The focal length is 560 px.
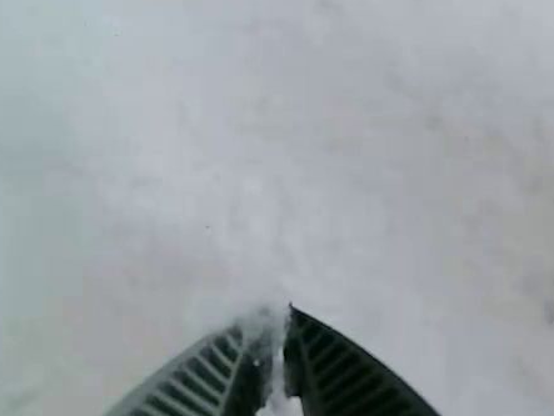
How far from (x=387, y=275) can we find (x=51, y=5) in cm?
15.9

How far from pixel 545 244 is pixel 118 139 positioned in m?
0.142

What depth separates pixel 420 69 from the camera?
0.176 metres

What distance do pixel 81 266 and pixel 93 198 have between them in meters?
0.024

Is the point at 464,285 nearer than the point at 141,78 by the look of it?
Yes

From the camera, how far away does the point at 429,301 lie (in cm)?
16.3

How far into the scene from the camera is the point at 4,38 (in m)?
0.220

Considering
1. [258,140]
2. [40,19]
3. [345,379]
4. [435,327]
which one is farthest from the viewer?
[40,19]

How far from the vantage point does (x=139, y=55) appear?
0.204m

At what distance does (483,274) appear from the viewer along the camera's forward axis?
6.32 inches

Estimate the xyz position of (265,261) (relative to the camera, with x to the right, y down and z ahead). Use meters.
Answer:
(-0.004, 0.017, 0.178)

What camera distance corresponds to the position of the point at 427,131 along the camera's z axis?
17.2 cm

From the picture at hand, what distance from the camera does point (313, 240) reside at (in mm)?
175

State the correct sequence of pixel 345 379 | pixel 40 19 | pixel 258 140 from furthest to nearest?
pixel 40 19, pixel 258 140, pixel 345 379

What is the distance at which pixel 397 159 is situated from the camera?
173 millimetres

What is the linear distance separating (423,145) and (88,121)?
11.7 cm

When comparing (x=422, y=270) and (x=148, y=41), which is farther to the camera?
(x=148, y=41)

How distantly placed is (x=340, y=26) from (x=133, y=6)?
7.7 centimetres

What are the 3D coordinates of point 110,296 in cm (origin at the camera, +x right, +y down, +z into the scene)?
(-5.5, 2.9, 18.9)

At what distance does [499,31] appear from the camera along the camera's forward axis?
0.565ft

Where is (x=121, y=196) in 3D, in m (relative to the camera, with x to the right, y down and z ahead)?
(-0.053, -0.004, 0.195)

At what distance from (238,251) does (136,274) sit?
35mm

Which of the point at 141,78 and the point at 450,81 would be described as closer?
the point at 450,81
